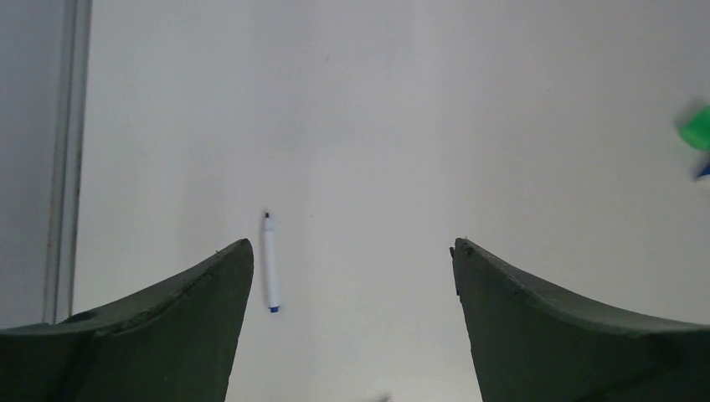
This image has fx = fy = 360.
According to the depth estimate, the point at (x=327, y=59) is 34.2 centimetres from the camera.
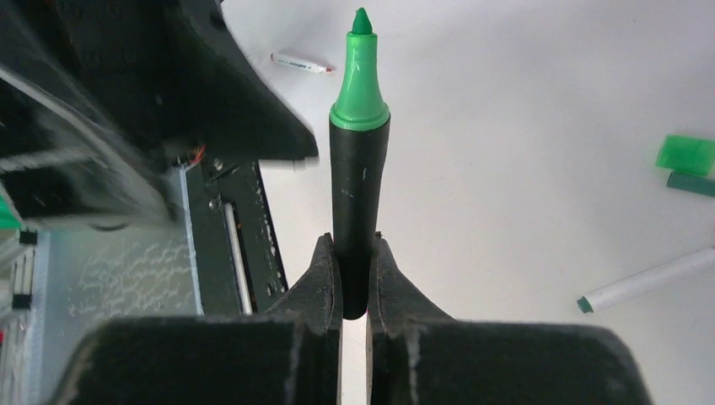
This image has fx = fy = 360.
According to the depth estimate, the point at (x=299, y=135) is 14.0 centimetres from the camera.
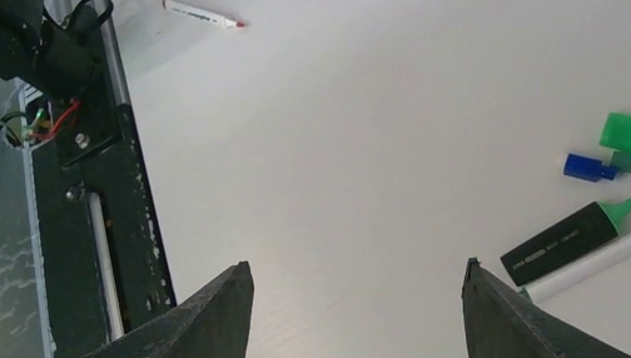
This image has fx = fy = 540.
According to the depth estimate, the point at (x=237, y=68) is 53.1 centimetres from the camera.
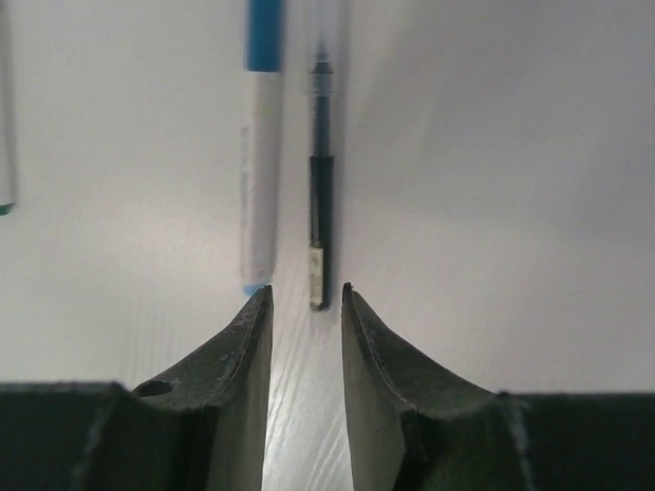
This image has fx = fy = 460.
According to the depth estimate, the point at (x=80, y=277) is 22.9 centimetres from the camera.
